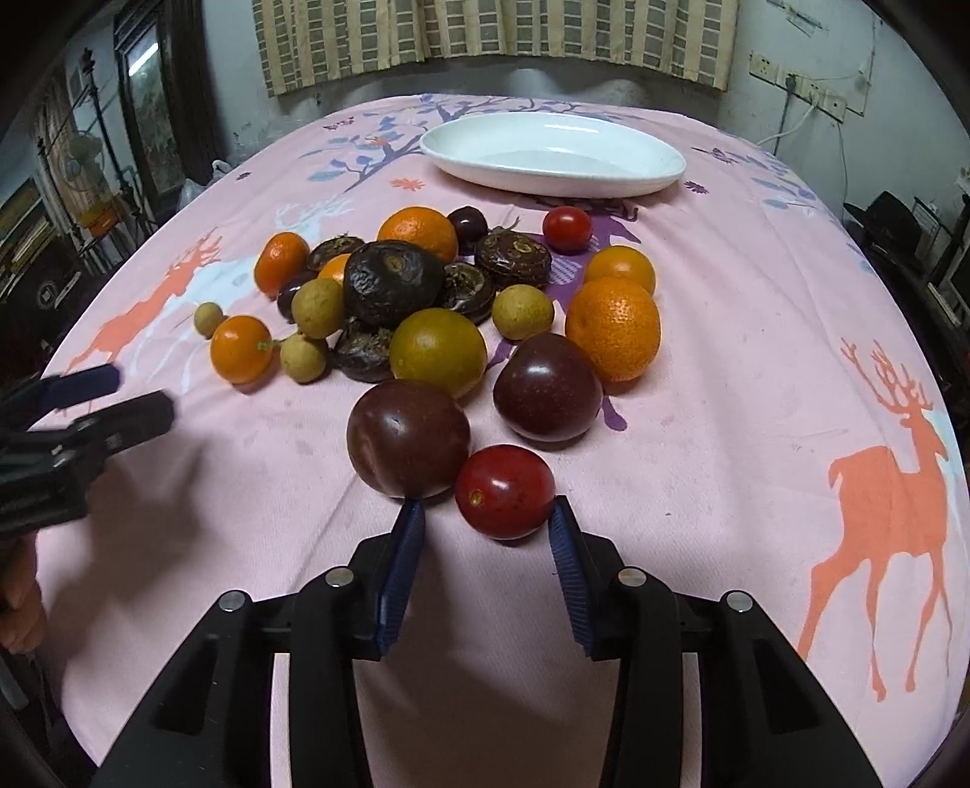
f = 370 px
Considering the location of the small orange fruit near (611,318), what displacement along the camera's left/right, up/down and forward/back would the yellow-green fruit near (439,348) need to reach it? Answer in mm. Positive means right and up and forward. [64, 13, 1]
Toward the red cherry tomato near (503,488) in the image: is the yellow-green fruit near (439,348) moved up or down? down
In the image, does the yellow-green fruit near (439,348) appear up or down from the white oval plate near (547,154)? down
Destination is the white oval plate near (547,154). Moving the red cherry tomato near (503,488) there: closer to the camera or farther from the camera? farther
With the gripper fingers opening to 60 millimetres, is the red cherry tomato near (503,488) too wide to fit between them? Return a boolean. False
